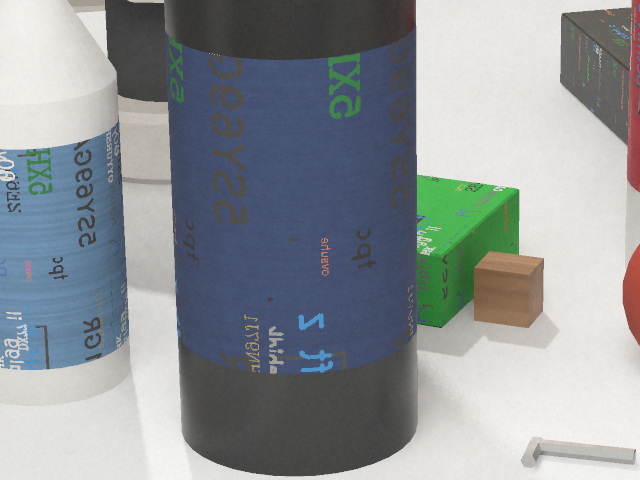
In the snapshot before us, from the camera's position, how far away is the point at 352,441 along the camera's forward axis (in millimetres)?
909

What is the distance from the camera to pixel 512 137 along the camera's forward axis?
1253 millimetres

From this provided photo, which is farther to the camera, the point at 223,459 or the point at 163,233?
the point at 163,233

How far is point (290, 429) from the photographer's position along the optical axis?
90.2 cm

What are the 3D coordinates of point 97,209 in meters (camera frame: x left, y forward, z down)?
(0.083, 0.952, -0.011)

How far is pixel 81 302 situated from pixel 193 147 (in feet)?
0.349

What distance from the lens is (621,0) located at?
1478 millimetres

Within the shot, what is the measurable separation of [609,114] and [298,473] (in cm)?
40.8

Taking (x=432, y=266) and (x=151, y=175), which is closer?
(x=432, y=266)

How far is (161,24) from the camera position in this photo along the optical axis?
1188 mm

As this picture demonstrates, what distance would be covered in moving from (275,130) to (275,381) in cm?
9.3

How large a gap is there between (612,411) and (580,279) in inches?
5.20

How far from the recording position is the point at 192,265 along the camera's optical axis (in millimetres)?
899

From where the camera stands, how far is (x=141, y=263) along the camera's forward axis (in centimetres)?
110.4

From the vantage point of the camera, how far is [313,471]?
2.979ft

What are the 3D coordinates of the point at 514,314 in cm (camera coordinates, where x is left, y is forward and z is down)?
(-7.9, 103.0, 3.0)

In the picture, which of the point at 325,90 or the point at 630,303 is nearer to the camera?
the point at 325,90

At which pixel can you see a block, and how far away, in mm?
[508,289], 1027 mm
